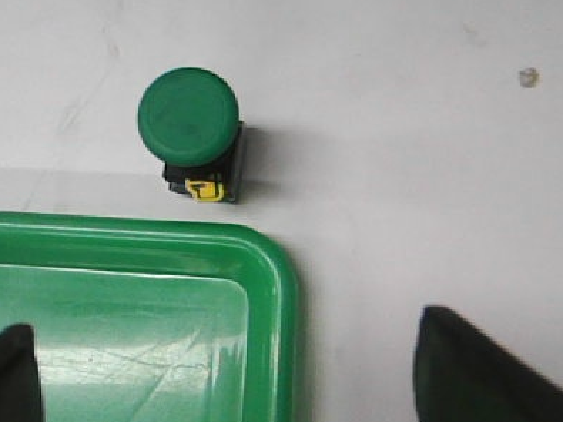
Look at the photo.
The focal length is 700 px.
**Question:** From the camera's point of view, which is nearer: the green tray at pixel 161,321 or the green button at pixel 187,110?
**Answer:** the green button

